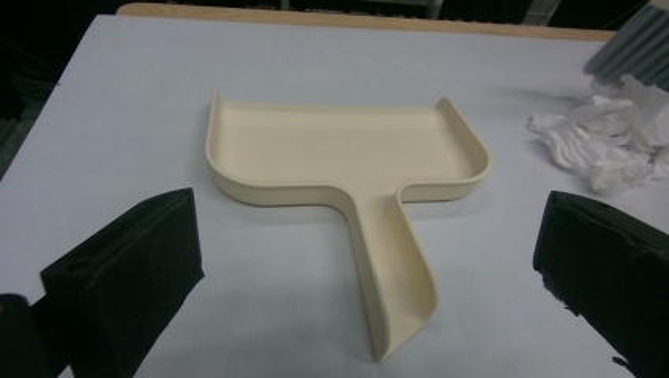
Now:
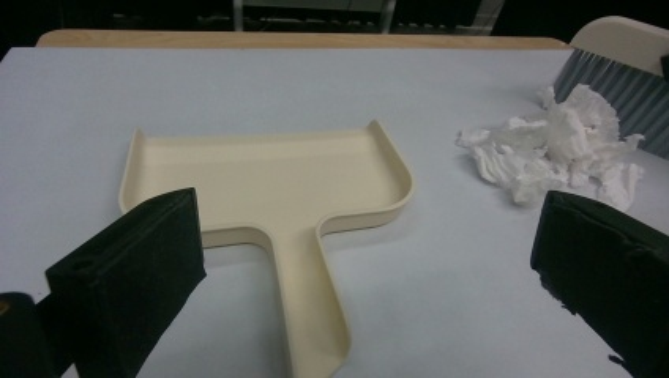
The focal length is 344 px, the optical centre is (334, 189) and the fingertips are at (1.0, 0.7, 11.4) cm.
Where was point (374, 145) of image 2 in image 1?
[445, 123]
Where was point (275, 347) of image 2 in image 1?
[357, 304]
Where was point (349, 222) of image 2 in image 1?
[426, 192]
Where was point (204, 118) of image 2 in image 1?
[276, 87]
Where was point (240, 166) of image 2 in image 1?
[315, 131]
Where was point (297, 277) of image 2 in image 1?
[379, 238]
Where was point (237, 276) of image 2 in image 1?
[315, 235]
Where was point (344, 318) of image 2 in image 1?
[432, 280]
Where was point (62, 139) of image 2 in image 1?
[145, 97]
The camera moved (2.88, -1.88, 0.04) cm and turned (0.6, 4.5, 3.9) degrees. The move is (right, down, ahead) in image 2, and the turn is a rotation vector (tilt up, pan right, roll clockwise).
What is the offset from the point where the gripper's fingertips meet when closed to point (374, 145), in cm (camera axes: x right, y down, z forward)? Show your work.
Match in image 1: (445, 123)
Lens distortion: small
Corrected for the turn = (445, 123) rotated by (-0.6, -4.5, -3.9) degrees = (411, 122)
Shift in x = 411 - 374 = 37 px
Pixels from centre = 411 - 334 = 77 px
Depth = (focal length * move right - pixels from centre * move ahead) / shift = (344 * 2.88 - 77 * 0.04) / 37 = (990.72 - 3.08) / 37 = 987.64 / 37 = 26.7 cm
Right of the camera = (x - centre x) * depth / focal length = (374 - 334) * 26.7 / 344 = 3.1 cm
Down from the camera = (y - centre y) * depth / focal length = (145 - 189) * 26.7 / 344 = -3.4 cm
From the fingertips = (right, down, depth) - fingertips = (3.1, -3.4, 26.7) - (1.0, 0.7, 11.4) = (2.1, -4.1, 15.3) cm
Between the fingers? no
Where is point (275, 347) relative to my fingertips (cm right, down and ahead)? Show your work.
Match in image 1: (357, 304)
Lens distortion: small
Corrected for the turn = (357, 304) rotated by (-0.6, -4.5, -3.9) degrees = (338, 307)
Shift in x = 338 - 275 = 63 px
Pixels from centre = 338 - 334 = 4 px
Depth = (focal length * move right - pixels from centre * move ahead) / shift = (344 * 2.88 - 4 * 0.04) / 63 = (990.72 - 0.16) / 63 = 990.56 / 63 = 15.7 cm
Right of the camera = (x - centre x) * depth / focal length = (275 - 334) * 15.7 / 344 = -2.7 cm
Down from the camera = (y - centre y) * depth / focal length = (347 - 189) * 15.7 / 344 = 7.2 cm
From the fingertips = (right, down, depth) - fingertips = (-2.7, 7.2, 15.7) - (1.0, 0.7, 11.4) = (-3.7, 6.5, 4.3) cm
Between the fingers? no
